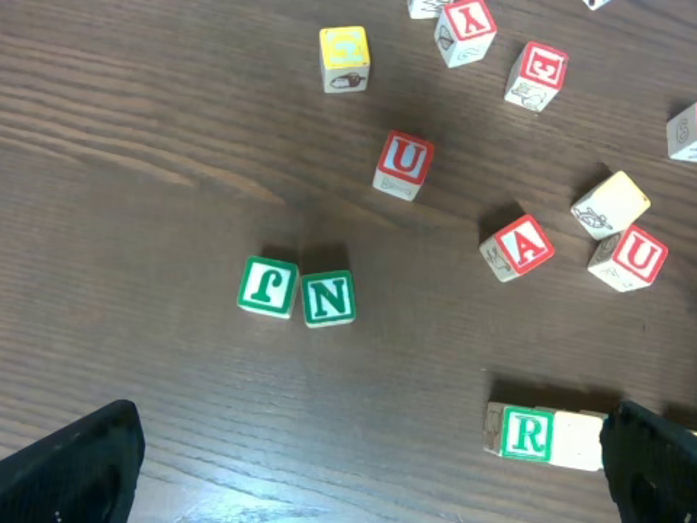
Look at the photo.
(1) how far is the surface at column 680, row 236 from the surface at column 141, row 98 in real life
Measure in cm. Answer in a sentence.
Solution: I get 39.0 centimetres.
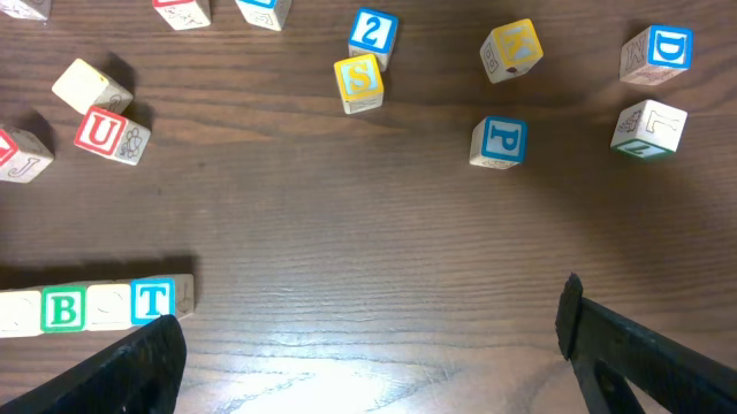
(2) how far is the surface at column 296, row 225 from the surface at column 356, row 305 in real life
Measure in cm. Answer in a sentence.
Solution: I get 7.5 centimetres.
